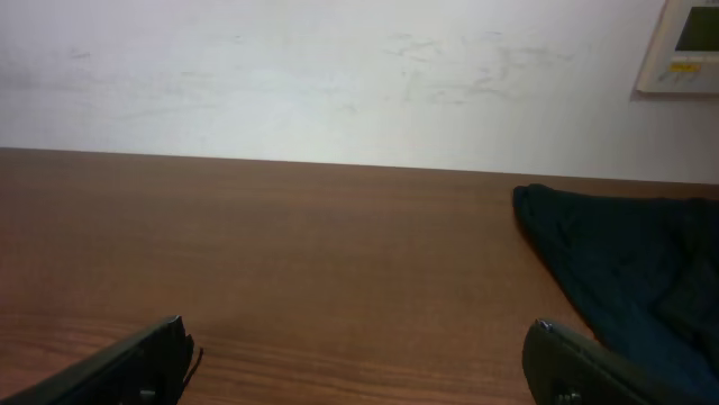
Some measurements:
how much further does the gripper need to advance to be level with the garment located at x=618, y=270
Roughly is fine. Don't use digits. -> two hundred thirty-five millimetres
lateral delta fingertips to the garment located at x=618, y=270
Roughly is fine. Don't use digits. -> two hundred sixty-five millimetres to the right
